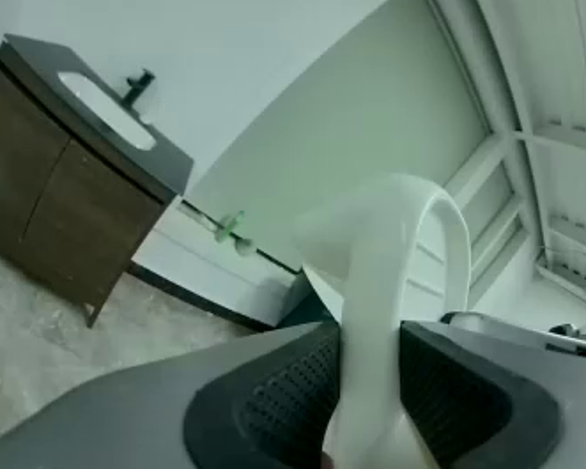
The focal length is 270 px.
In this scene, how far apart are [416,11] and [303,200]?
1.541 meters

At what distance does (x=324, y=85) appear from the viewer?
1432 mm

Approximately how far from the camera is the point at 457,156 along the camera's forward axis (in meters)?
2.042

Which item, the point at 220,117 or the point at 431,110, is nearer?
the point at 220,117

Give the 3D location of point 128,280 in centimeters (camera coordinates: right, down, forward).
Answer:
(-90.9, 26.5, 145.3)

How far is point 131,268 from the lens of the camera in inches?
57.90

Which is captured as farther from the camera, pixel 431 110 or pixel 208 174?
pixel 431 110

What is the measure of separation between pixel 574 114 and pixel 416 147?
1.461 meters

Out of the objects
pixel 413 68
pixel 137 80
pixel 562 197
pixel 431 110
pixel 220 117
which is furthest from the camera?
pixel 562 197

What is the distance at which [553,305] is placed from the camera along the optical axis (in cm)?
358.8

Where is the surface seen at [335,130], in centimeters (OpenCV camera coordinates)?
(25.1, -66.1, 159.4)

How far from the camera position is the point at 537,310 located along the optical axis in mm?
3770

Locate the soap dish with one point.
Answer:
(386, 312)

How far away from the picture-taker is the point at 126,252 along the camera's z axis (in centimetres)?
95.2

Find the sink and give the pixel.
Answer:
(112, 119)

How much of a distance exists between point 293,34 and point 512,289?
197.21 inches

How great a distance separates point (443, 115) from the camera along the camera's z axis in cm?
177.7

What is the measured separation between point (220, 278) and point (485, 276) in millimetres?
3552

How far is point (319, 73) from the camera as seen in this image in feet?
4.536
